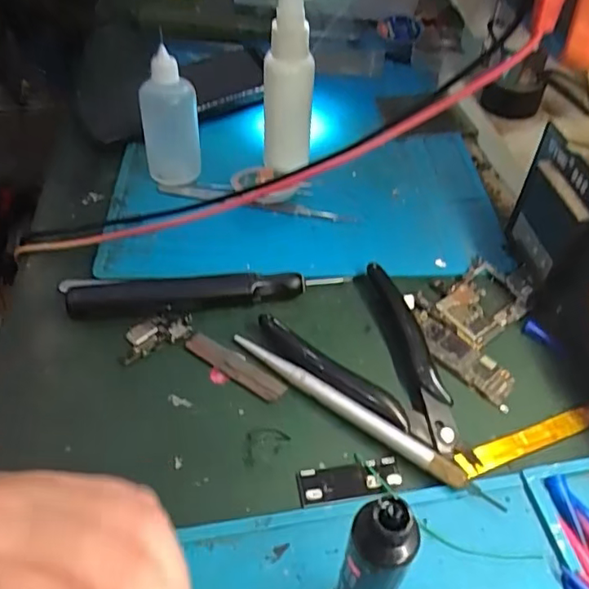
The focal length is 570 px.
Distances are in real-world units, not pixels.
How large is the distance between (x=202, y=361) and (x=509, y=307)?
168 mm

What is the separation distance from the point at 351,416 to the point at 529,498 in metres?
0.081

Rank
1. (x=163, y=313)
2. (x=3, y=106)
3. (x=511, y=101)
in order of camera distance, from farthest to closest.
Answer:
(x=3, y=106), (x=511, y=101), (x=163, y=313)

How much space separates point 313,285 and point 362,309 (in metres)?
0.030

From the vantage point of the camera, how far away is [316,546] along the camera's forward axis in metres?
0.224

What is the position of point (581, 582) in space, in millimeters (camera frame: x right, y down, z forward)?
(107, 107, 212)

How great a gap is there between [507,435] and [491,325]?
0.064m

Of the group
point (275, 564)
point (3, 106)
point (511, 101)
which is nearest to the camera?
point (275, 564)

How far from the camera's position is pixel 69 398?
26.7 cm

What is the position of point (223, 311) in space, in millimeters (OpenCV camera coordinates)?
(-38, 9, 306)

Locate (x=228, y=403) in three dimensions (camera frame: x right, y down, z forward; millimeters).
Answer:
(-31, 52, 272)

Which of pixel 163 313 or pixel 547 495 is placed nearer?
pixel 547 495

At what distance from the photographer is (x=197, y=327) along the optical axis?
29.8 centimetres

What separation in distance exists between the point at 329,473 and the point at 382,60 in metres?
0.376

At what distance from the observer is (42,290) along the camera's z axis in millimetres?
321

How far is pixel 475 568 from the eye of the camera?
221 millimetres

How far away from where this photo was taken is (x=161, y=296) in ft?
0.991

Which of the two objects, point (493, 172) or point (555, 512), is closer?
point (555, 512)

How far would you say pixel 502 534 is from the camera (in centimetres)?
22.8

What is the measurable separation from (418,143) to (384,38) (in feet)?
0.508

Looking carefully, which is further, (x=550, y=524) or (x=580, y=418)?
(x=580, y=418)

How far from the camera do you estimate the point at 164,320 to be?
303mm

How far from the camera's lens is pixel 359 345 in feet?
0.973
